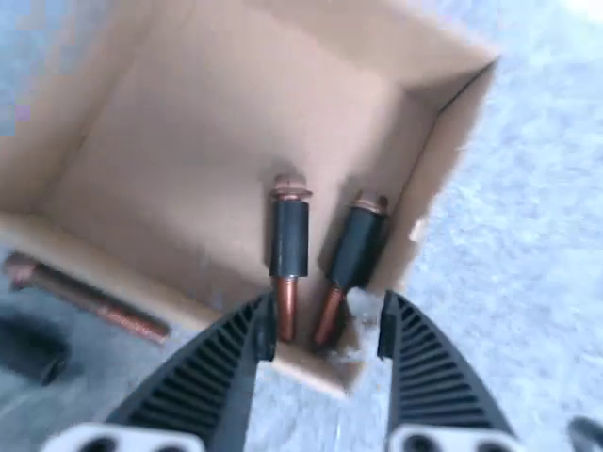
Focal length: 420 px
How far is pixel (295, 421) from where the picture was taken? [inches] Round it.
8 in.
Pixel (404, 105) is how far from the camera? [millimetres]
219 mm.
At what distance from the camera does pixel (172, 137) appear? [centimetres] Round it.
20 cm.
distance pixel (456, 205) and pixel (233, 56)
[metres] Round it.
0.14 m.
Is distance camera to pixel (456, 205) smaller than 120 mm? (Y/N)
N.
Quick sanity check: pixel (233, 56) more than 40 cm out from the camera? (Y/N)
N.
